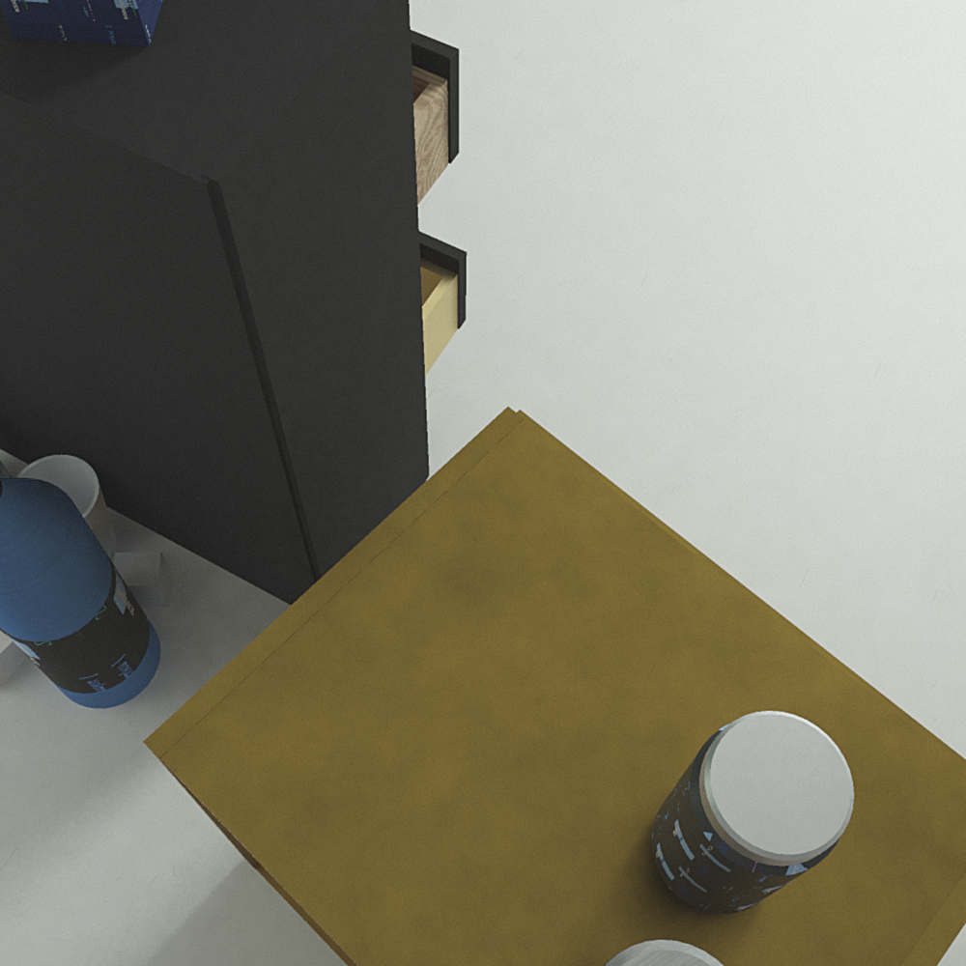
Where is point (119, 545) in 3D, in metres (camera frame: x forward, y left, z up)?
(1.007, 0.319, -0.055)

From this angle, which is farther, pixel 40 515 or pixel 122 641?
pixel 122 641

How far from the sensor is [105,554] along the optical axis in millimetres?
823

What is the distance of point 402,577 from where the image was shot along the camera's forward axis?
64.6cm

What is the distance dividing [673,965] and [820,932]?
15.7 centimetres

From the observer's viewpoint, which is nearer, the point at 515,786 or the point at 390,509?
the point at 515,786

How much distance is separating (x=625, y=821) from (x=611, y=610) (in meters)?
0.115

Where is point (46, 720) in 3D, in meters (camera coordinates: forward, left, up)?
(0.932, 0.354, -0.192)

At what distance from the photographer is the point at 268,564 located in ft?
3.023

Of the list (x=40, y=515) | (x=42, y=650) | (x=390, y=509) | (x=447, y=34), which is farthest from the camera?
(x=447, y=34)

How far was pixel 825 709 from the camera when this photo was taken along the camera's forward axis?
2.018 feet

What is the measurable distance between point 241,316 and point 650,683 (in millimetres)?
291

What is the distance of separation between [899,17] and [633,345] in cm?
58.3

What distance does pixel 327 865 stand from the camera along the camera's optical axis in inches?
22.51

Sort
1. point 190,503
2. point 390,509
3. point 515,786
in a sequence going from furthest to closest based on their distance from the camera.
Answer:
point 390,509
point 190,503
point 515,786

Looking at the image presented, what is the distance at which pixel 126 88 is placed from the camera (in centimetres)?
53.5

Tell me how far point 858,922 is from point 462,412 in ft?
2.036

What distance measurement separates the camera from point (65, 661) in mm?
837

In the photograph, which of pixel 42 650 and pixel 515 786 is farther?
pixel 42 650

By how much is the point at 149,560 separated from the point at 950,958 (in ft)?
2.282

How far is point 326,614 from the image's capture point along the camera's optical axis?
2.082ft

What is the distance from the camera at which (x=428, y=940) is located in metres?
0.556

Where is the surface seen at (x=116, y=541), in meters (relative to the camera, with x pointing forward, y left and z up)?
(1.009, 0.322, -0.051)
